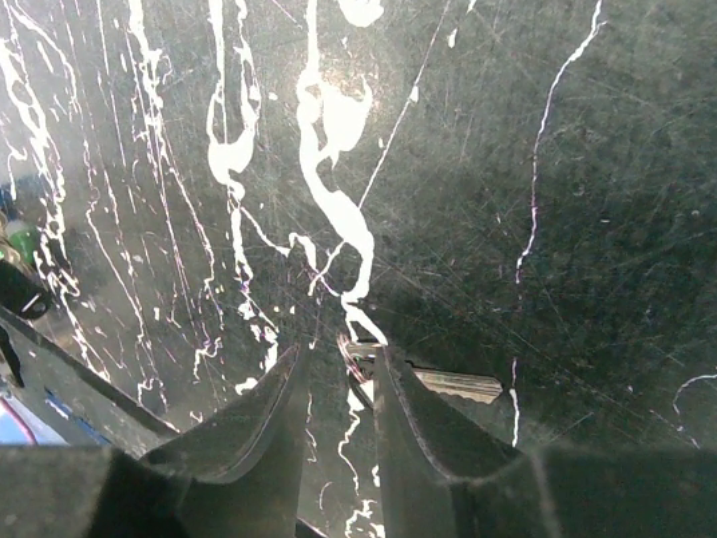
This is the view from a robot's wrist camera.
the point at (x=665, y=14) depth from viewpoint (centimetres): 8.7
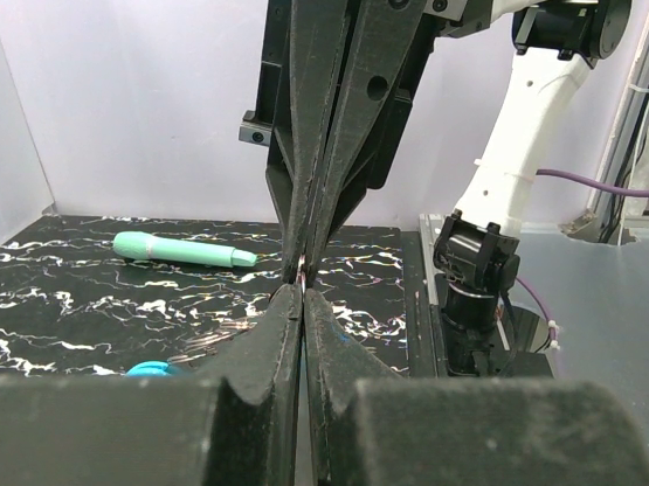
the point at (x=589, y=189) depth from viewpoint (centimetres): 79.2
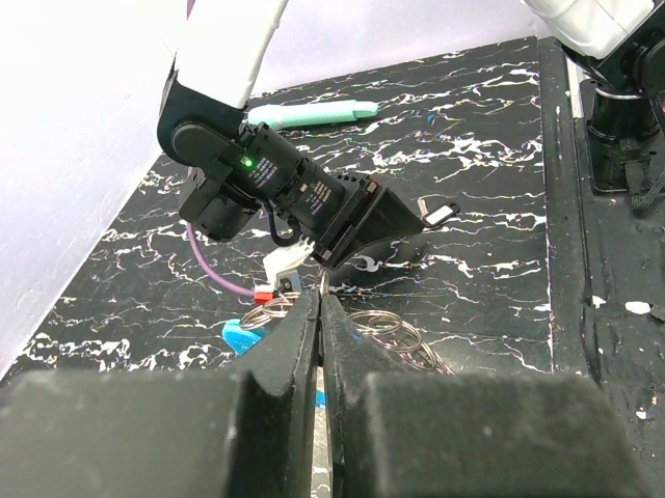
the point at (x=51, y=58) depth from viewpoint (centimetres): 66.0
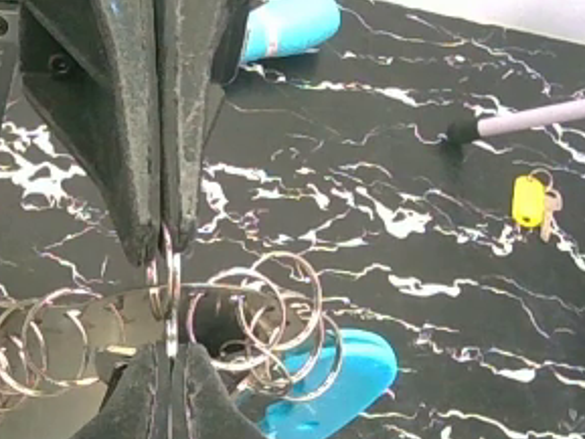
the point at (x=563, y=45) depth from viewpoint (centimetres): 76.7
